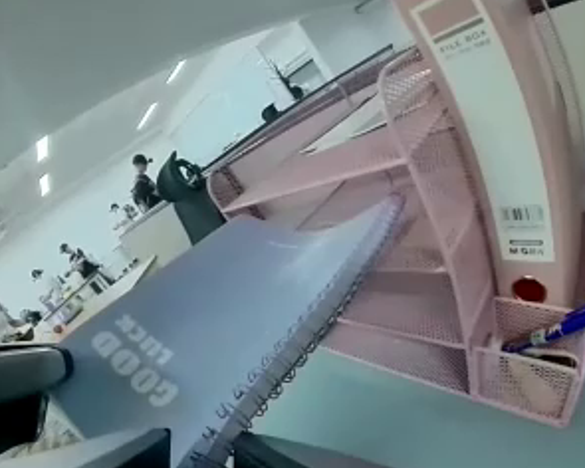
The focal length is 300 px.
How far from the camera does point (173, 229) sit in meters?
1.602

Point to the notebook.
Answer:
[221,310]

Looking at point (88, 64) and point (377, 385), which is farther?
point (88, 64)

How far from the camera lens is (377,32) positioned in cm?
613.1

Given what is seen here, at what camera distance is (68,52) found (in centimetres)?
201.2

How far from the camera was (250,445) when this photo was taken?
80mm

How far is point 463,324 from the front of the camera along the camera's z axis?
21.7cm

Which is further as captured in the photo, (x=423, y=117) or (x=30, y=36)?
(x=30, y=36)

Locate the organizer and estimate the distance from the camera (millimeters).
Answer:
[463, 187], 220 millimeters

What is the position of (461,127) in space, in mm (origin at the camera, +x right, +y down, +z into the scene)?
(117, -74, 204)

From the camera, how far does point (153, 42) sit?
264.6 centimetres

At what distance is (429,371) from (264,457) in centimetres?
28.8

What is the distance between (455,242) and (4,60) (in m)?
3.101

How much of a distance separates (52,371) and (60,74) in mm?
2979

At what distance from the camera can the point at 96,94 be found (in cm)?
227.4

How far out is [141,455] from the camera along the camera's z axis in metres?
0.062

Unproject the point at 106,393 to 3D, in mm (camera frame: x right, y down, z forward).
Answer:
(-100, 88, 128)

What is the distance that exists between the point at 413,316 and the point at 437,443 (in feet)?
0.396

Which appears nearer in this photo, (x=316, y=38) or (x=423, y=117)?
(x=423, y=117)
